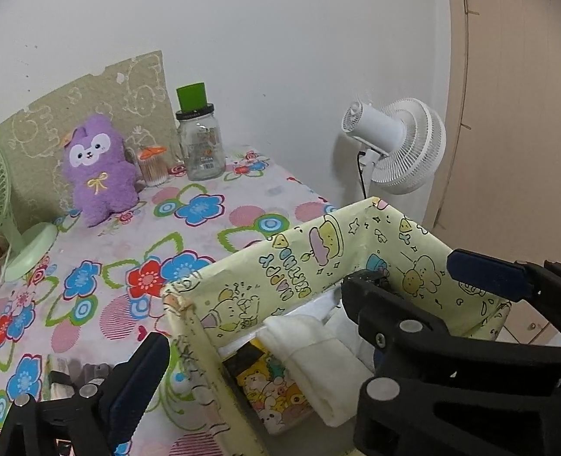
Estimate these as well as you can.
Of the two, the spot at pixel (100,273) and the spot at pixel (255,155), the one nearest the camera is the spot at pixel (100,273).
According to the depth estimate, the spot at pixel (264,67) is 0.566 metres from the camera.
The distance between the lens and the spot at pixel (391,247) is 0.220 metres.
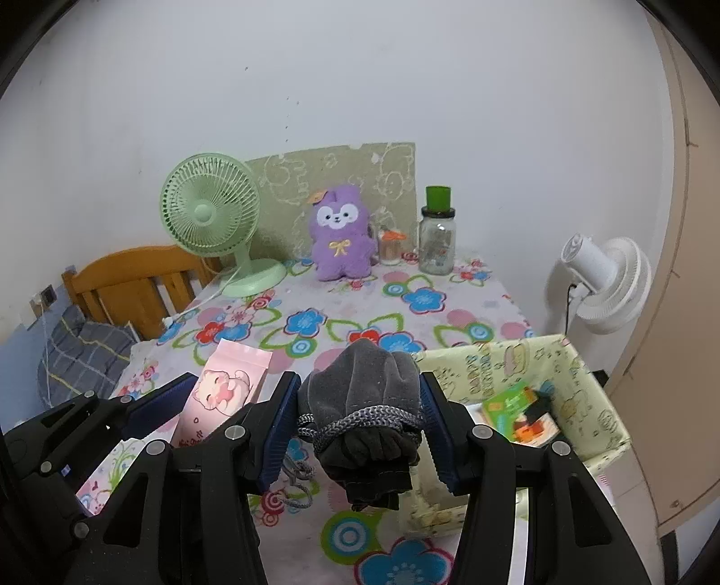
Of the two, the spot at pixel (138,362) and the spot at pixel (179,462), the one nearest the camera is the spot at pixel (179,462).
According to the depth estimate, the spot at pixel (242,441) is 0.070 metres from the camera.
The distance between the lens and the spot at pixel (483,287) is 0.518 metres.
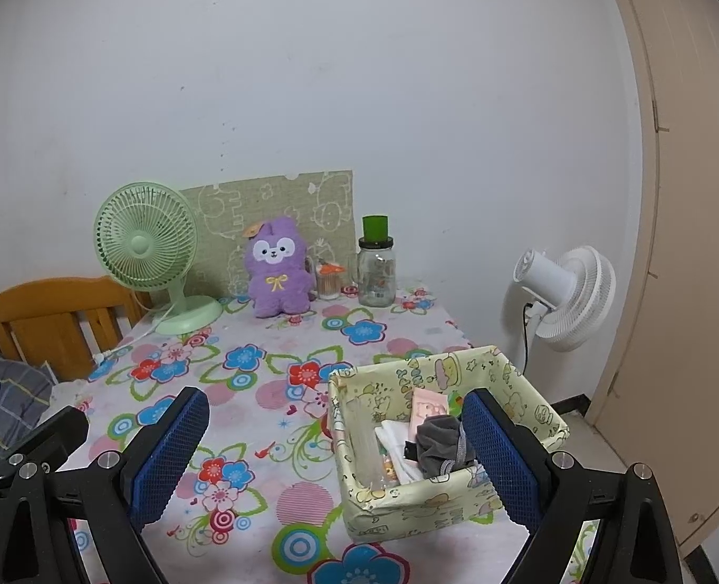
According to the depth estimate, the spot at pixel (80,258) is 0.658 metres from the camera.
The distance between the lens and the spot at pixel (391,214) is 0.764 metres.
